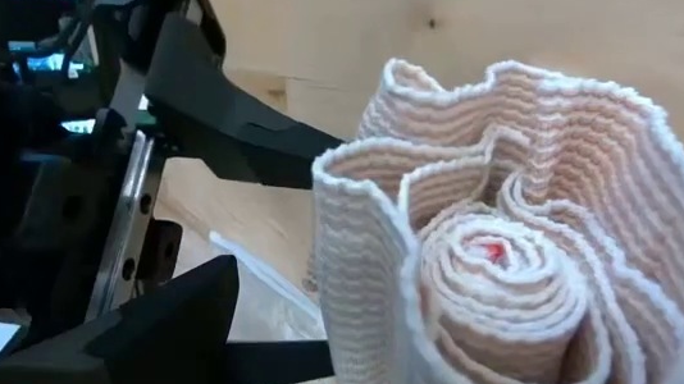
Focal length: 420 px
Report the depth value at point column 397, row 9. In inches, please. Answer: The z-distance from the camera to point column 397, row 9 is 5.7 inches.
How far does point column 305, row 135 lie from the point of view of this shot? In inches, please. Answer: The distance between the lens and point column 305, row 135 is 4.7 inches.
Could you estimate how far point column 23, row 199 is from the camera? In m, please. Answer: The depth of point column 23, row 199 is 0.098 meters.
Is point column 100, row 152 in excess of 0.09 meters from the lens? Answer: Yes.
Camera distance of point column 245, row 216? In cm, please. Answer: From the lens, point column 245, row 216 is about 28.2 centimeters away.
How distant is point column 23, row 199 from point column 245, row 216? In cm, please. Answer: A string stretched from point column 245, row 216 to point column 23, row 199 would measure 18.4 centimeters.
